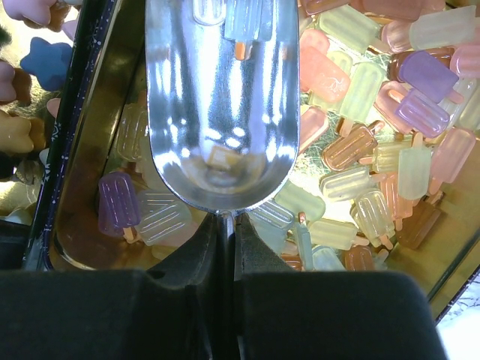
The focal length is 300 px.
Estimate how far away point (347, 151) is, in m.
0.159
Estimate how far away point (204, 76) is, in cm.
11.3
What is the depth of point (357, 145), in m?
0.159
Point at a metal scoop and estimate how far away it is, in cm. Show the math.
Pixel: (222, 112)
Edge pixels: (148, 107), (299, 105)
Apparent span = √((299 - 148)² + (107 - 105)²) = 151 px
True span ≈ 5.8 cm
Distance from the camera = focal length × true span / apparent span = 300 × 5.8 / 151 = 11.5 cm
